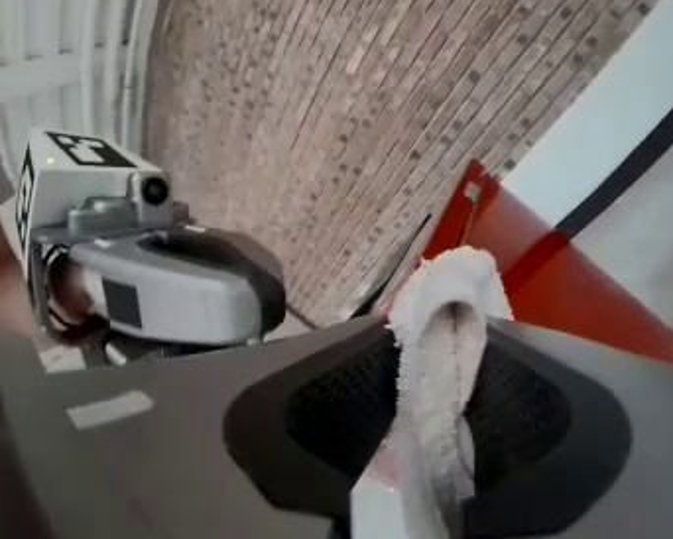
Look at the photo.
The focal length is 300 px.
Looking at the spot at 496,89 and the spot at 524,396, what sits nearer the lens is the spot at 524,396.
Looking at the spot at 160,193 and the spot at 246,122, the camera sits closer to the spot at 160,193.
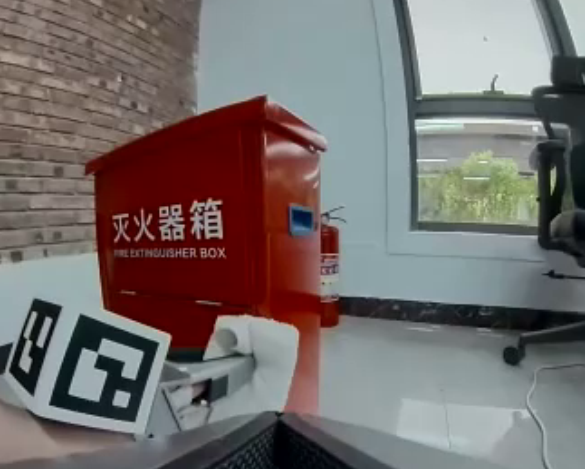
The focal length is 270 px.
Looking at the spot at 415,192 and the spot at 390,334, what sits nearer the lens is the spot at 390,334.
Looking at the spot at 138,134 and the spot at 303,435, the camera sits closer to the spot at 303,435.
